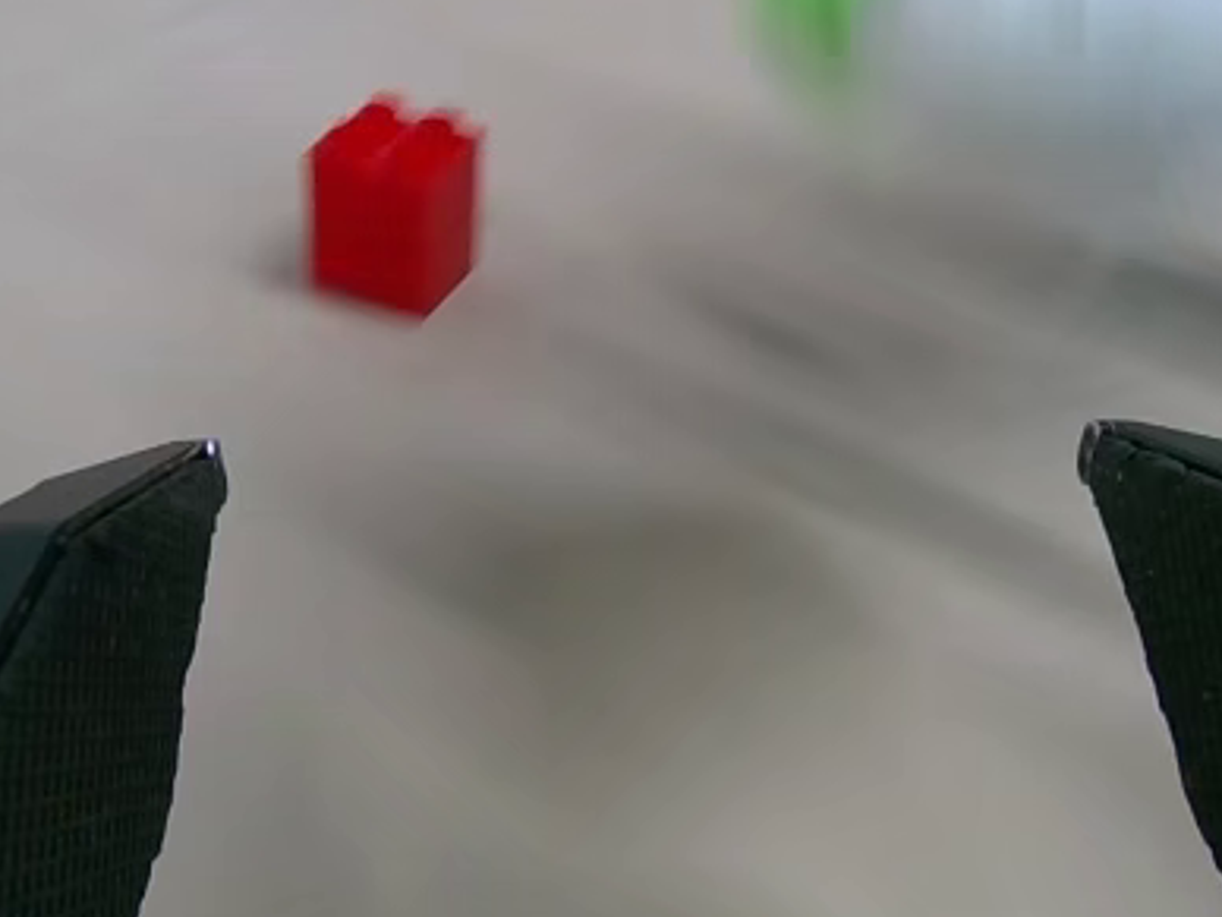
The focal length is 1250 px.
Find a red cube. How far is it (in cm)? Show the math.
Pixel: (392, 209)
Edges: (387, 309), (396, 98)
Apparent span = √((396 − 387)² + (309 − 98)²) = 211 px
True span ≈ 4.9 cm
Depth = focal length × true span / apparent span = 1250 × 4.9 / 211 = 29.0 cm
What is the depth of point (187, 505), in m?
0.093
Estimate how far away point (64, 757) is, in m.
0.070
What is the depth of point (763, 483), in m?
0.247
